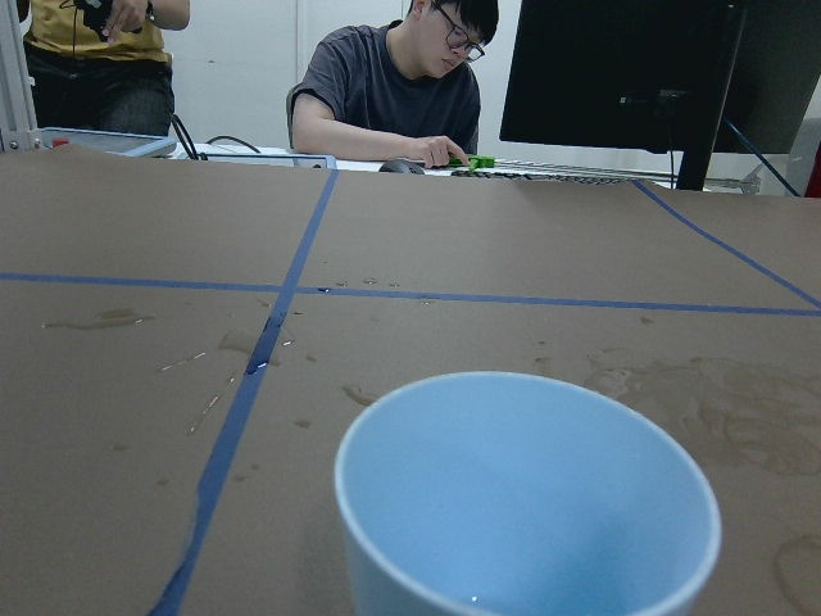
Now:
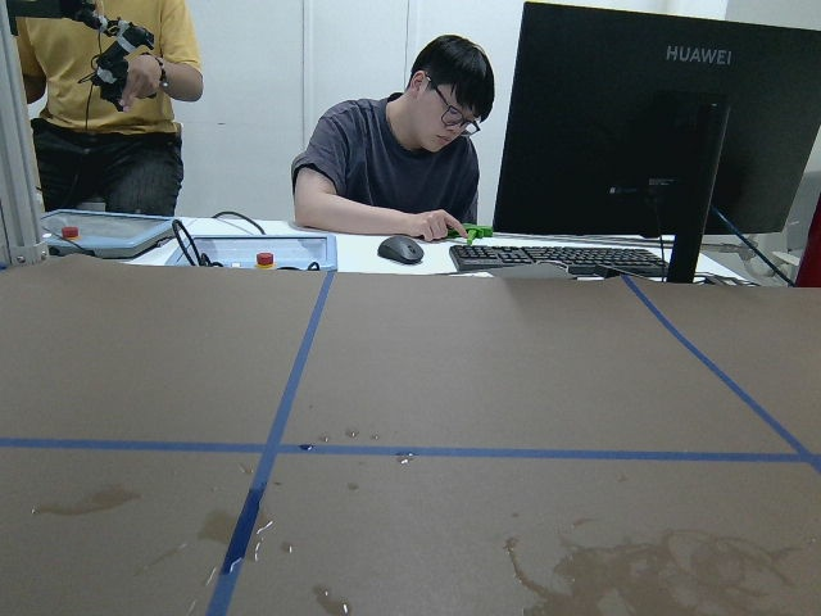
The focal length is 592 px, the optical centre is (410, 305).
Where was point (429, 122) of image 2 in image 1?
[432, 44]
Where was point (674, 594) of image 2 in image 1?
[709, 402]
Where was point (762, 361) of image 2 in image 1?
[777, 246]
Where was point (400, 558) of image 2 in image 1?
[429, 369]
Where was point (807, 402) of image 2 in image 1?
out of view
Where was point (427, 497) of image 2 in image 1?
[452, 327]
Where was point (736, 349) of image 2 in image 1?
[751, 238]
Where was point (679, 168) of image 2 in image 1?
[691, 80]
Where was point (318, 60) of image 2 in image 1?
out of view
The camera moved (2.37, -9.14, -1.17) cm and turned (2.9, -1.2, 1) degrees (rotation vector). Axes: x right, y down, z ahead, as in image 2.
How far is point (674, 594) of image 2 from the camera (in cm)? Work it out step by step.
Same point in image 1: (709, 402)
Lens distortion: small
Corrected for the turn = (709, 402) rotated by (-2.9, 1.2, -1) degrees = (730, 429)
Disparity in y = 429 - 594 = -165 px
Pixels from centre = 429 - 305 = 124 px
Depth = (focal length * move down - pixels from centre * move ahead) / disparity = (592 * (-9.14) - 124 * (-1.17)) / (-165) = (-5410.88 - (-145.08)) / (-165) = -5265.8 / (-165) = 31.9 cm
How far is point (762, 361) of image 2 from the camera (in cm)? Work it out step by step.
Same point in image 1: (777, 246)
Lens distortion: small
Corrected for the turn = (777, 246) rotated by (-2.9, 1.2, -1) degrees = (792, 269)
Disparity in y = 269 - 361 = -92 px
Pixels from centre = 269 - 305 = -36 px
Depth = (focal length * move down - pixels from centre * move ahead) / disparity = (592 * (-9.14) - (-36) * (-1.17)) / (-92) = (-5410.88 - 42.12) / (-92) = -5453 / (-92) = 59.3 cm
